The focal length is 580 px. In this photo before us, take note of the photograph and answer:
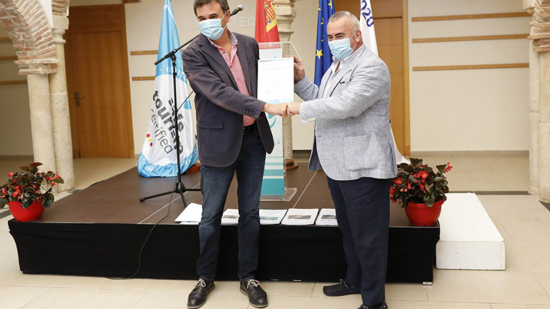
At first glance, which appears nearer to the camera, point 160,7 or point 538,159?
point 538,159

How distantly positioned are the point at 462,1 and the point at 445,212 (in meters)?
4.84

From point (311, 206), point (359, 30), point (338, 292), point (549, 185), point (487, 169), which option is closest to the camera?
point (359, 30)

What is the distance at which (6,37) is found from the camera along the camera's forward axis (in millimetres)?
9364

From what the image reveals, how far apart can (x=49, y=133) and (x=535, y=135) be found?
5420 mm

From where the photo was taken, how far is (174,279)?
153 inches

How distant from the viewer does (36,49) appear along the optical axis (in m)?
6.65

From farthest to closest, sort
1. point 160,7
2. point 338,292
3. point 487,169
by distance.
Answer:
point 160,7
point 487,169
point 338,292

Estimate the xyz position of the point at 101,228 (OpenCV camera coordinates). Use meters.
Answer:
(-1.16, 0.50, 3.89)

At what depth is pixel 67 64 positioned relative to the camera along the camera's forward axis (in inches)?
374

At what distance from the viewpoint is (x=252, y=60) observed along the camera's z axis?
3374 mm

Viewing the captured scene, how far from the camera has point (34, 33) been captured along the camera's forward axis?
6.57 m

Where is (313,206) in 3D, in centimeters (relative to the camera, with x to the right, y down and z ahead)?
(29, 39, 437)

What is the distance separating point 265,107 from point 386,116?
0.64 metres

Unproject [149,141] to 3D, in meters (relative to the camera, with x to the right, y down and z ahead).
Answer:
(-1.37, -0.14, 6.30)

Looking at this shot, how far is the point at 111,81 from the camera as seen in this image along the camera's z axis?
9.42 meters

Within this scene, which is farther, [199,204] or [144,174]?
[144,174]

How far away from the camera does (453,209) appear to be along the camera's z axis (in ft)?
14.4

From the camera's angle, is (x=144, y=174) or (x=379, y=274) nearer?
(x=379, y=274)

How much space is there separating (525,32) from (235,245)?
6169 millimetres

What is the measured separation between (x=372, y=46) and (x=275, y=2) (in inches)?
60.9

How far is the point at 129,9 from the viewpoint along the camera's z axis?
9094 mm

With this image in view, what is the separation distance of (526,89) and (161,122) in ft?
16.9
